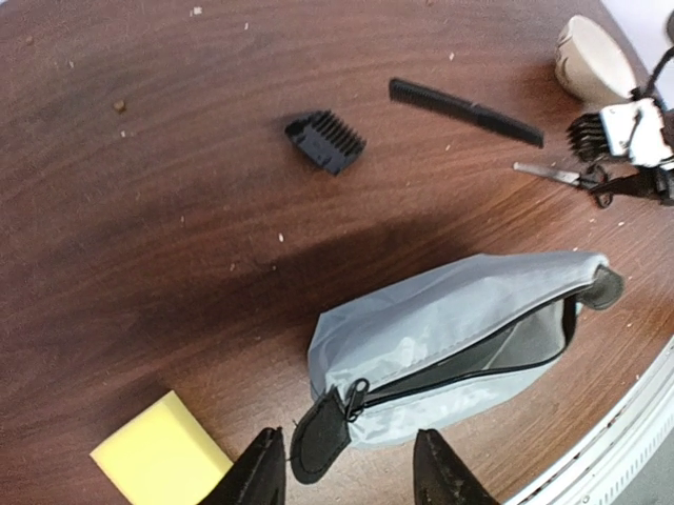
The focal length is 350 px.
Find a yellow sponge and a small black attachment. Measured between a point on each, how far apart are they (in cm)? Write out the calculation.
Yellow sponge: at (160, 458), depth ≈ 17.3 cm
Small black attachment: at (333, 146), depth ≈ 24.9 cm
Gap in the image plane ≈ 22.9 cm
Depth gap = 24.9 − 17.3 = 7.6 cm
Total distance = √(gap in the image plane² + depth gap²) = √(22.9² + 7.6²) = 24.1 cm
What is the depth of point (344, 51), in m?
0.279
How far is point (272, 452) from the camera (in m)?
0.085
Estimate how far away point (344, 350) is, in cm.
14.8
